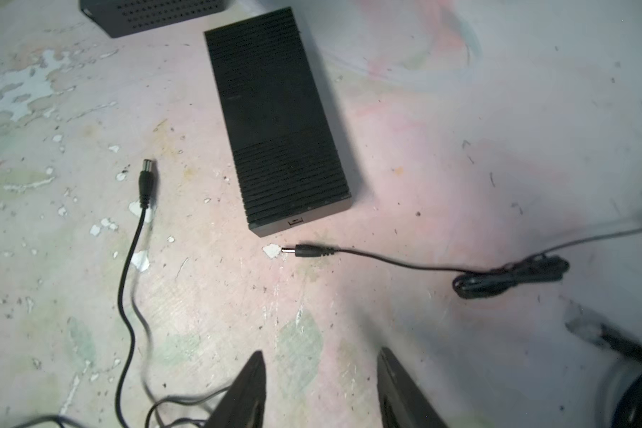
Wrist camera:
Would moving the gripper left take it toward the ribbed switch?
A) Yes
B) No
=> A)
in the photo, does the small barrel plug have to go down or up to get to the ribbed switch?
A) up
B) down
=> A)
